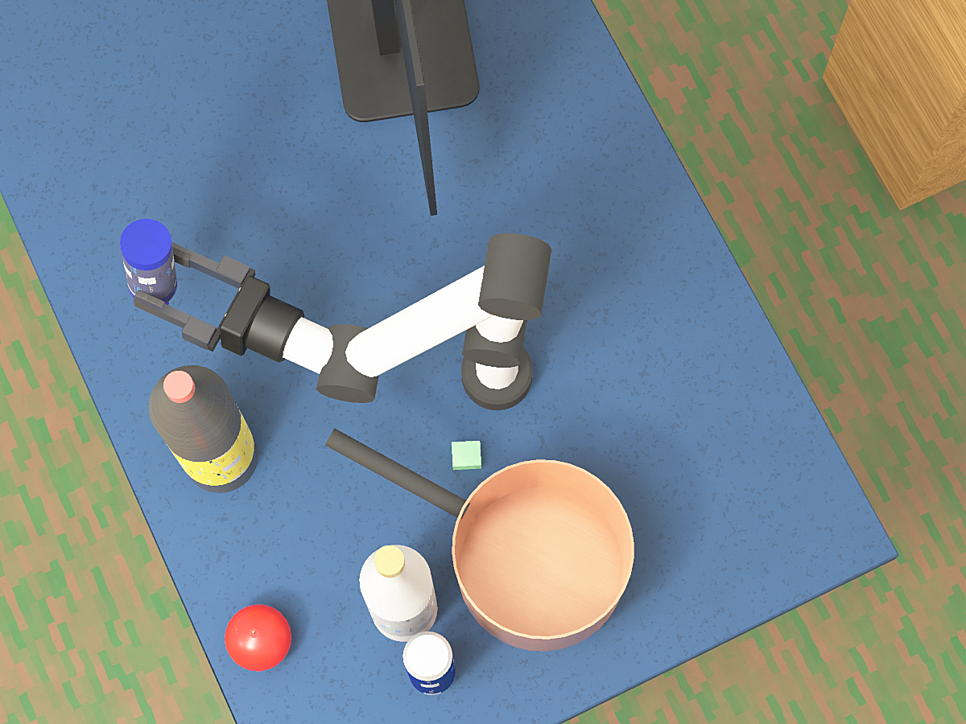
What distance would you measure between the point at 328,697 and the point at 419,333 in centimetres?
46.7

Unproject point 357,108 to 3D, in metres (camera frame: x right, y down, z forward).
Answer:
(-0.154, -0.313, 2.406)

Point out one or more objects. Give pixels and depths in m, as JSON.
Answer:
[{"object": "block", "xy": [466, 455], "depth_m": 2.272}]

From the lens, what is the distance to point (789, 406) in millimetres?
2302

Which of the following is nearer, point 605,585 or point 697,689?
point 605,585

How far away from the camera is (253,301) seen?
210.4cm

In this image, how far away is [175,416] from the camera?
2.028 metres

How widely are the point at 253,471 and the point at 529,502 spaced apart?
324 mm

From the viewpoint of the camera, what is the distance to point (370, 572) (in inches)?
79.99

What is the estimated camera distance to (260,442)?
2.297 meters

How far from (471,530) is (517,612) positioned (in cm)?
10.9

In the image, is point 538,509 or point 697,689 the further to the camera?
point 697,689

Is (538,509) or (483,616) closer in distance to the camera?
(483,616)

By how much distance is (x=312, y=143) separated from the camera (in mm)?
2404

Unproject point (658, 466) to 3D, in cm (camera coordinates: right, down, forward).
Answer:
(20.5, 12.2, 228.3)

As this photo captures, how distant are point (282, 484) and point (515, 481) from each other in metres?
0.277

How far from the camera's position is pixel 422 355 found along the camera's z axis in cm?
232.5

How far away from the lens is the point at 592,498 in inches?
88.16
